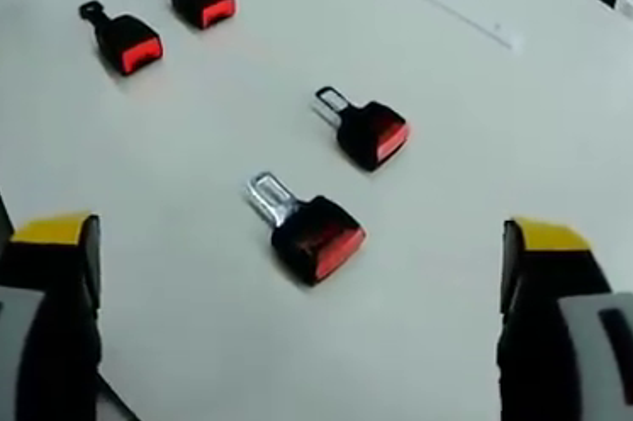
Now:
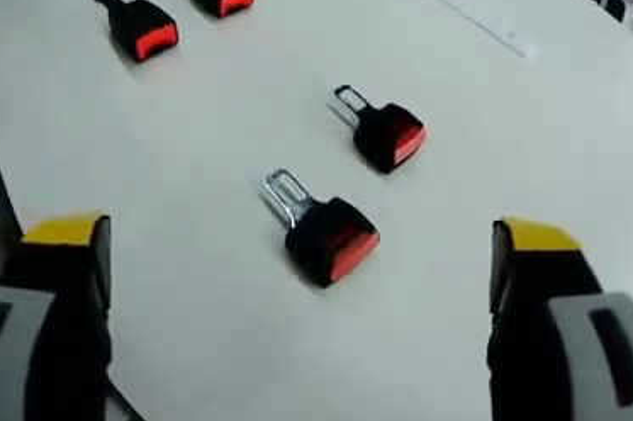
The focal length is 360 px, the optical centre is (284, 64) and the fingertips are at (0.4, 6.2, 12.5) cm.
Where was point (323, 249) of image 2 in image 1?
[308, 247]
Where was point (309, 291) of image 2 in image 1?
[297, 289]
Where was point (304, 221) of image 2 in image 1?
[289, 221]
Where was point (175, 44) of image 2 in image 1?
[160, 57]
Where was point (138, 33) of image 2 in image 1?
[123, 47]
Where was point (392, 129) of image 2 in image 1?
[374, 127]
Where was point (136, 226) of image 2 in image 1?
[128, 232]
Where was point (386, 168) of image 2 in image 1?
[369, 166]
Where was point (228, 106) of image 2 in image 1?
[212, 113]
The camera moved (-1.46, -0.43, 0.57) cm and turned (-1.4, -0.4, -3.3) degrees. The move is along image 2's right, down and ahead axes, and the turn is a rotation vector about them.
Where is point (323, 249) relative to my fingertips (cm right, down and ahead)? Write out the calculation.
Same point in image 1: (308, 247)
Lens distortion: too large to triangulate
Depth by eye ≈ 19.5 cm
Right of the camera ≈ 2.4 cm
Down from the camera ≈ 11.1 cm
Offset = (right, down, depth) - fingertips = (2.4, 11.1, 19.5) - (0.4, 6.2, 12.5) = (2.0, 4.9, 7.0) cm
Between the fingers? no
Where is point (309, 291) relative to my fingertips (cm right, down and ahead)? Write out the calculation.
Same point in image 1: (297, 289)
Lens distortion: too large to triangulate
Depth by eye ≈ 19.9 cm
Right of the camera ≈ 1.6 cm
Down from the camera ≈ 14.7 cm
Offset = (right, down, depth) - fingertips = (1.6, 14.7, 19.9) - (0.4, 6.2, 12.5) = (1.2, 8.5, 7.4) cm
Between the fingers? no
